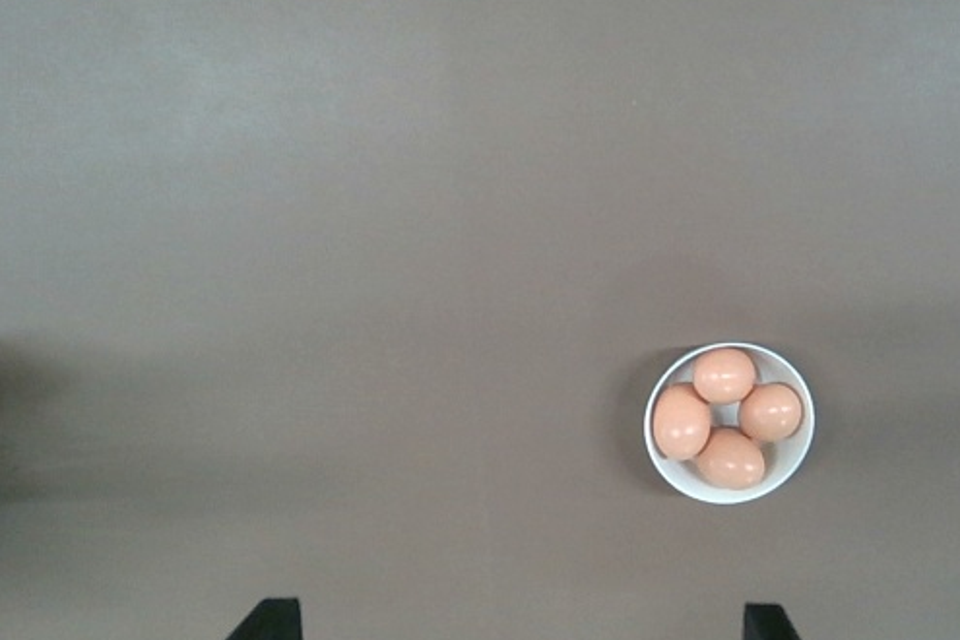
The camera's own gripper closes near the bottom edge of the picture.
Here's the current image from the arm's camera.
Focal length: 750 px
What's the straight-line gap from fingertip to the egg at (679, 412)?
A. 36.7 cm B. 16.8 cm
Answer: A
